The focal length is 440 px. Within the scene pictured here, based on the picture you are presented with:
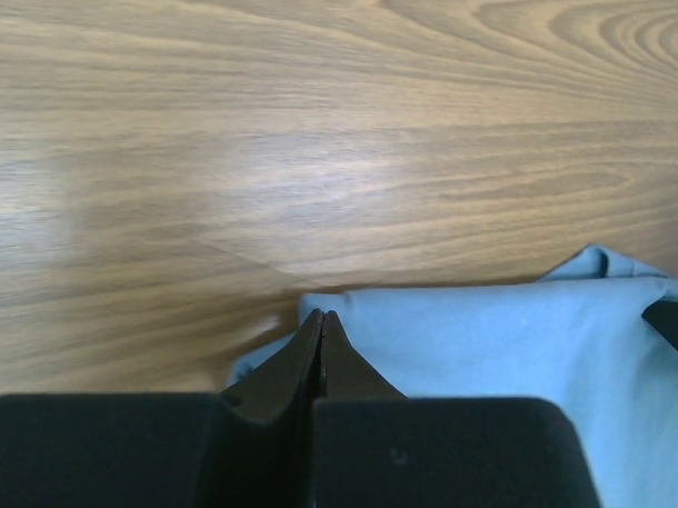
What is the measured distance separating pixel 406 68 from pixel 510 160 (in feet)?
0.226

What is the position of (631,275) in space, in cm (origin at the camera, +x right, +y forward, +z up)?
(17.0, 24.9, -1.2)

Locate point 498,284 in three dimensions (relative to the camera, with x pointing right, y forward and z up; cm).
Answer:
(7.8, 21.2, -1.5)

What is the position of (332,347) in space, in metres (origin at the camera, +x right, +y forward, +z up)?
(-0.001, 0.105, -0.023)

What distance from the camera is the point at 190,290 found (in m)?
0.146

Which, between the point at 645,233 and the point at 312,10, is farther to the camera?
the point at 645,233

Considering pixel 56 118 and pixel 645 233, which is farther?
pixel 645 233

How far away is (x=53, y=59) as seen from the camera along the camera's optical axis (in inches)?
4.70

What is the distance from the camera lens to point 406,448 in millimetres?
31

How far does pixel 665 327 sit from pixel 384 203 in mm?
183

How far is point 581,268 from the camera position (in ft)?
0.772

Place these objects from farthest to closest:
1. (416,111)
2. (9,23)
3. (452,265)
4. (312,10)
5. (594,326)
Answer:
1. (594,326)
2. (452,265)
3. (416,111)
4. (312,10)
5. (9,23)

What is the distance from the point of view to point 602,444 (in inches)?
9.45

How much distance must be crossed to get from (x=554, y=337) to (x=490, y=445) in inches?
8.15

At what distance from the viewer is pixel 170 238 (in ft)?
0.462

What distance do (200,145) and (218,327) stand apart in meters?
0.062

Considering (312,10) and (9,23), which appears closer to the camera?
(9,23)

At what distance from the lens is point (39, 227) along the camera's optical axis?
0.407 feet

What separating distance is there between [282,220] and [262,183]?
0.015 metres

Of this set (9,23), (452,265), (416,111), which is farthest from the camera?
(452,265)

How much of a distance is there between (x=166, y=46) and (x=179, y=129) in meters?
0.024

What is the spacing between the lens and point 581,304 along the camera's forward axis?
21.8 cm

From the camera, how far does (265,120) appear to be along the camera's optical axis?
14.8 centimetres
